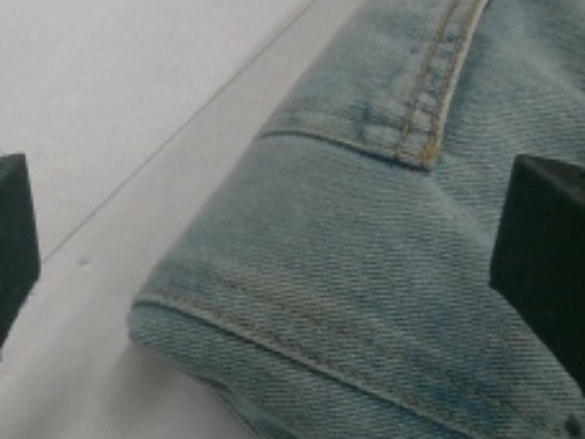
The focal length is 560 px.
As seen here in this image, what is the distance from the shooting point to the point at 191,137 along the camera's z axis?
0.177m

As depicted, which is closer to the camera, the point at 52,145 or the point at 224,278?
the point at 224,278

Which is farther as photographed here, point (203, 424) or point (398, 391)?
point (203, 424)

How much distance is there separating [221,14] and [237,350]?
0.431ft

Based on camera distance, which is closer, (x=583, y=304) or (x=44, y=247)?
(x=583, y=304)

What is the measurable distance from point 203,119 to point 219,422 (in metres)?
0.095

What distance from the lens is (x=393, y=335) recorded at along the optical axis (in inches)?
4.98

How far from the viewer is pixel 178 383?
147 millimetres

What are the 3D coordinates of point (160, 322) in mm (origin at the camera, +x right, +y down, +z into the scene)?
(-30, 23, 124)

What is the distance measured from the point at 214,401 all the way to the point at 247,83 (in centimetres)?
10.7

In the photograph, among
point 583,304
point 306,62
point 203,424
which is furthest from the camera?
point 306,62

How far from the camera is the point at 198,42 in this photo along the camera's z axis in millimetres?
193

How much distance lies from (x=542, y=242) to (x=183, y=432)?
0.326 ft

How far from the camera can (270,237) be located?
133 millimetres

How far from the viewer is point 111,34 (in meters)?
0.181

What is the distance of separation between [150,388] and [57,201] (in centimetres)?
5.9

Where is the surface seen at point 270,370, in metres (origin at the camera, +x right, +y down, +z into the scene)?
(-0.005, 0.033, 0.121)

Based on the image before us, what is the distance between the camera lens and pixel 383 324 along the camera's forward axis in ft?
0.416

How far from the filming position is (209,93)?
0.611 ft

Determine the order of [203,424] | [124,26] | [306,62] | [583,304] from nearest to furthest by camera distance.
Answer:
[583,304], [203,424], [124,26], [306,62]

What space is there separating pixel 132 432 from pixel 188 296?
4.2 centimetres

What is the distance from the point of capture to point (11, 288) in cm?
8.5

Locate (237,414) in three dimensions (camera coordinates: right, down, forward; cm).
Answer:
(-1.5, 5.3, 14.8)
